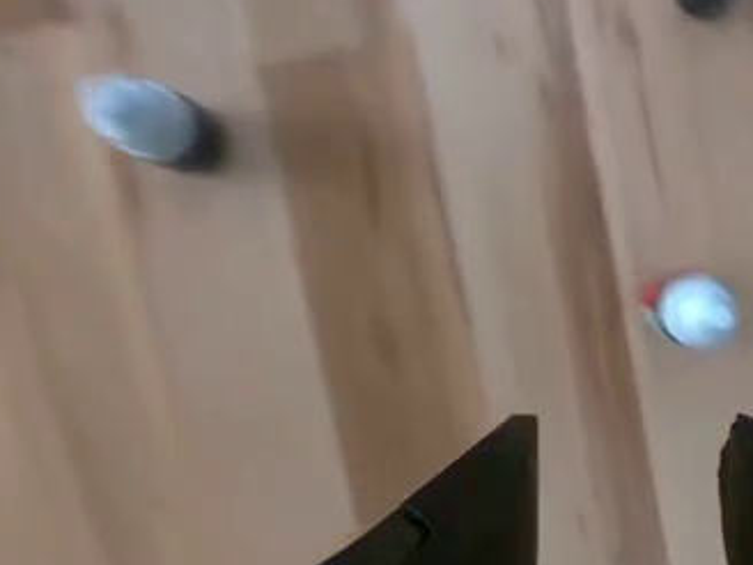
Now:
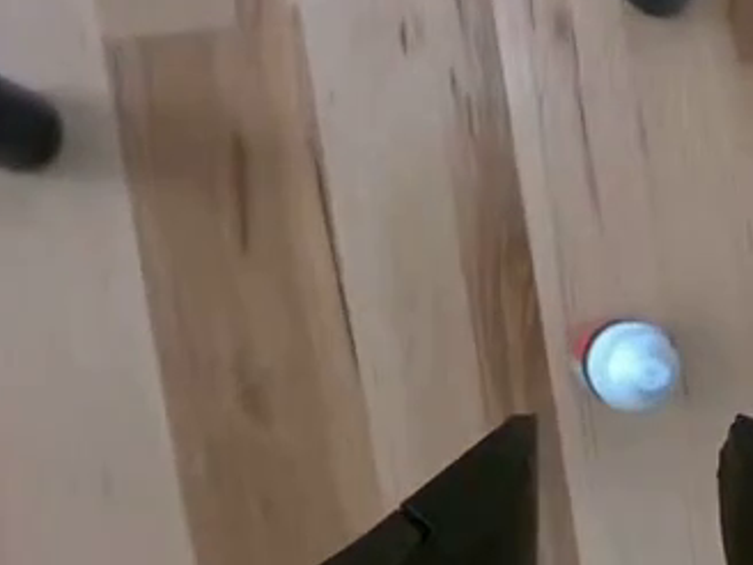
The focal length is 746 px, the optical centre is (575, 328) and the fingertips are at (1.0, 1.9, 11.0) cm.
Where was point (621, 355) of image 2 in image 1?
[688, 303]
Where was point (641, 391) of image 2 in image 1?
[710, 332]
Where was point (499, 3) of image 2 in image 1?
[575, 18]
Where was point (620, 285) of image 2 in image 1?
[683, 245]
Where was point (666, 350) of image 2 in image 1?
[725, 297]
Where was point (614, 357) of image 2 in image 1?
[682, 304]
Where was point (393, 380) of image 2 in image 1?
[499, 335]
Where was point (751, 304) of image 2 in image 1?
out of view
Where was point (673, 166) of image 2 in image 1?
[722, 146]
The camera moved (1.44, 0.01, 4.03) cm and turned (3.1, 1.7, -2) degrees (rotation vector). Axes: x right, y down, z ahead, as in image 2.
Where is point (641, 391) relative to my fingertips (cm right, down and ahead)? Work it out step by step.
Match in image 1: (710, 332)
Lens distortion: small
With the camera's turn undone = (710, 332) rotated by (-3.1, -1.7, 2) degrees = (687, 377)
Disparity in x = 687 - 641 = 46 px
Pixels from centre = 687 - 575 = 112 px
Depth = (focal length * move right - pixels from centre * move ahead) / disparity = (746 * 1.44 - 112 * 4.03) / 46 = (1074.24 - 451.36) / 46 = 622.88 / 46 = 13.5 cm
Right of the camera = (x - centre x) * depth / focal length = (641 - 575) * 13.5 / 746 = 1.2 cm
Down from the camera = (y - centre y) * depth / focal length = (391 - 328) * 13.5 / 746 = 1.1 cm
From the fingertips = (right, down, depth) - fingertips = (1.2, 1.1, 13.5) - (1.0, 1.9, 11.0) = (0.2, -0.8, 2.5) cm
Between the fingers? no
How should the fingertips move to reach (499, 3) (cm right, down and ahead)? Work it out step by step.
Match in image 1: (575, 18)
Lens distortion: small
With the camera's turn undone = (575, 18) rotated by (-3.1, -1.7, 2) degrees = (563, 64)
Disparity in x = 563 - 499 = 64 px
Pixels from centre = 563 - 575 = -12 px
Depth = (focal length * move right - pixels from centre * move ahead) / disparity = (746 * 1.44 - (-12) * 4.03) / 64 = (1074.24 - (-48.36)) / 64 = 1122.6 / 64 = 17.5 cm
Right of the camera = (x - centre x) * depth / focal length = (499 - 575) * 17.5 / 746 = -1.8 cm
Down from the camera = (y - centre y) * depth / focal length = (3 - 328) * 17.5 / 746 = -7.6 cm
From the fingertips = (right, down, depth) - fingertips = (-1.8, -7.6, 17.5) - (1.0, 1.9, 11.0) = (-2.8, -9.5, 6.5) cm
Between the fingers? no
